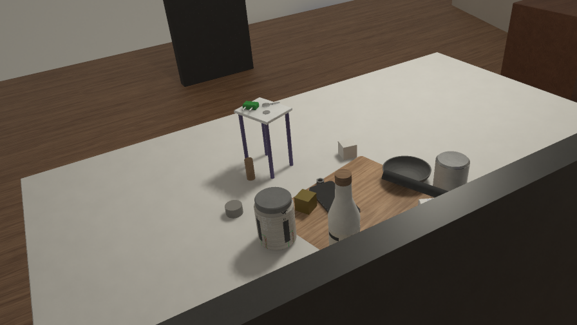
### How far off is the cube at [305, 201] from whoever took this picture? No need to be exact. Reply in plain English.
Around 108 centimeters.

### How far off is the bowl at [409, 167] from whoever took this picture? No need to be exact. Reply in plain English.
Around 121 centimeters.

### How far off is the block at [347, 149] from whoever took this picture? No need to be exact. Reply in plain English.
Around 126 centimeters.

